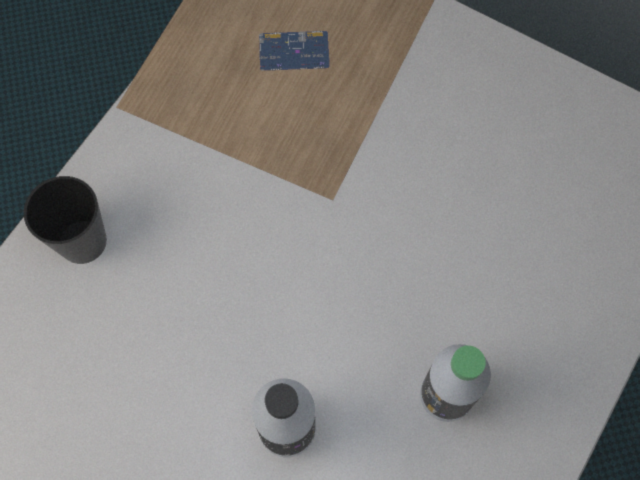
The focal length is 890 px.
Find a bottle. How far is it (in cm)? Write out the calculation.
Pixel: (455, 382)
Edge pixels: (429, 369), (481, 395)
Apparent size = sqrt((481 - 429)^2 + (395 - 369)^2) = 58 px
Real size ≈ 5.4 cm
Distance = focal length * real size / apparent size = 890 * 5.4 / 58 = 82.9 cm
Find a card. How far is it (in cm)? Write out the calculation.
Pixel: (294, 50)
Edge pixels: (260, 52), (328, 49)
Apparent size = sqrt((328 - 260)^2 + (52 - 49)^2) = 68 px
Real size ≈ 8.4 cm
Distance = focal length * real size / apparent size = 890 * 8.4 / 68 = 109.9 cm
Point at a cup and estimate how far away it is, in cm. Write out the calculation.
Pixel: (66, 218)
Edge pixels: (33, 190), (106, 242)
Apparent size = sqrt((106 - 33)^2 + (242 - 190)^2) = 90 px
Real size ≈ 10.0 cm
Distance = focal length * real size / apparent size = 890 * 10.0 / 90 = 98.9 cm
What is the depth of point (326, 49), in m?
1.105
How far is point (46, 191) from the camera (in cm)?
94.9
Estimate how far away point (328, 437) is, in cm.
93.4
